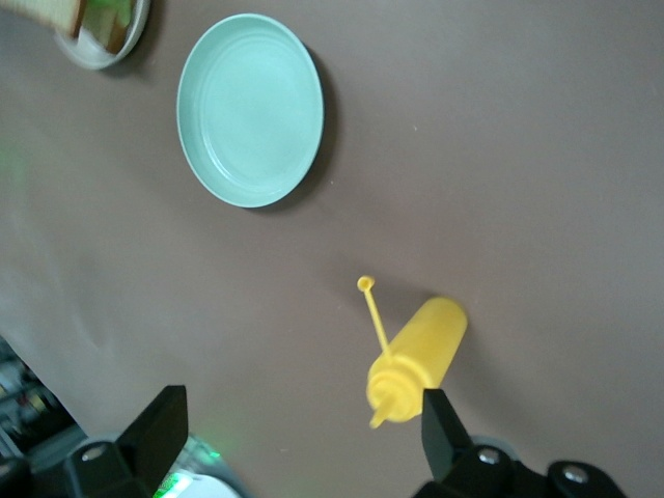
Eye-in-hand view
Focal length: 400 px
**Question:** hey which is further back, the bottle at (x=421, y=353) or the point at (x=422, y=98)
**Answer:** the point at (x=422, y=98)

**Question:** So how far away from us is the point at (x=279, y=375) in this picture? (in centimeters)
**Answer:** about 51.9 centimeters

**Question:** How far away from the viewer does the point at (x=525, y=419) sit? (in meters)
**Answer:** about 0.382 meters

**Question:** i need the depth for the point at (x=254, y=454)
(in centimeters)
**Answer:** about 57.3 centimeters

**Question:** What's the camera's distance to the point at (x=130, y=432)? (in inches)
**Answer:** about 4.6 inches

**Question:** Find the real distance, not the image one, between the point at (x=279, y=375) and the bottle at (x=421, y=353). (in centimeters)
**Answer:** about 28.2 centimeters

